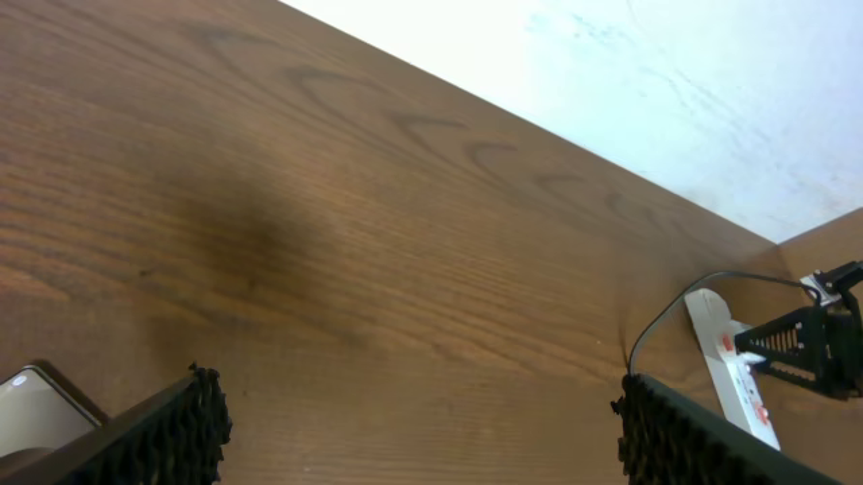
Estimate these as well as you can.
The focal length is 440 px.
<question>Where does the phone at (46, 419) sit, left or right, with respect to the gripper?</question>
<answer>left</answer>
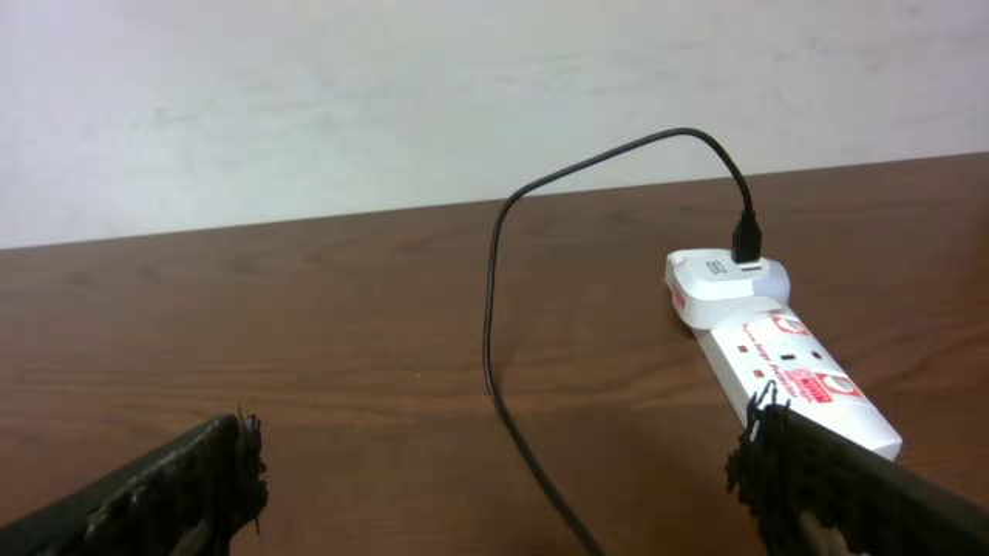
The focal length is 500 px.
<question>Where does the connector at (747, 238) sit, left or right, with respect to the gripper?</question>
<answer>right</answer>
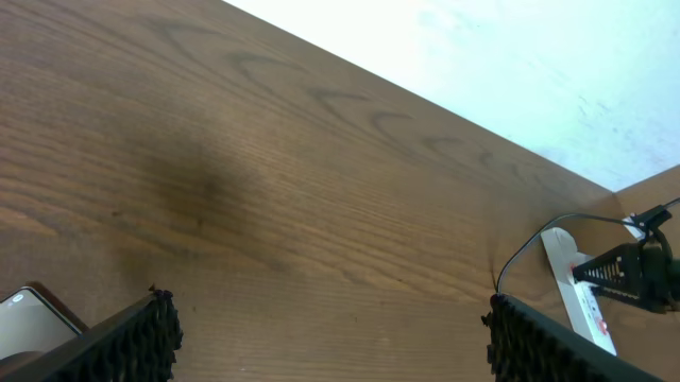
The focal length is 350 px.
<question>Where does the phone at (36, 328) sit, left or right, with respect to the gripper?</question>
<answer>left</answer>
